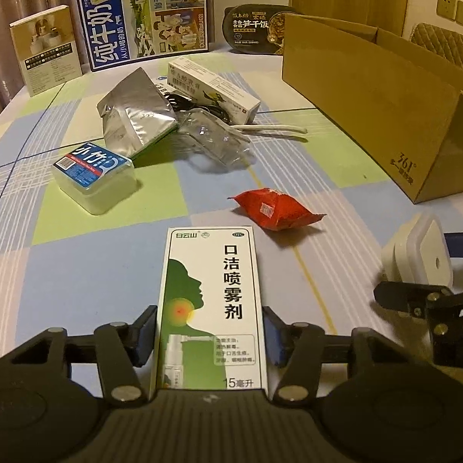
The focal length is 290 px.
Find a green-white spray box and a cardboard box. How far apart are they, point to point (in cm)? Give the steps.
Green-white spray box: at (210, 334), depth ≈ 13.3 cm
Cardboard box: at (439, 131), depth ≈ 17.6 cm
Gap in the image plane ≈ 24.6 cm
Depth gap = 17.6 - 13.3 = 4.3 cm
Distance = √(gap in the image plane² + depth gap²) = √(24.6² + 4.3²) = 25.0 cm
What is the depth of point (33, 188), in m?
0.276
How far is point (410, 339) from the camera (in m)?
0.155
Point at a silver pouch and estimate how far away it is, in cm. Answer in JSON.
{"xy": [136, 114], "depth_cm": 27.6}
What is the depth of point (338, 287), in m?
0.186
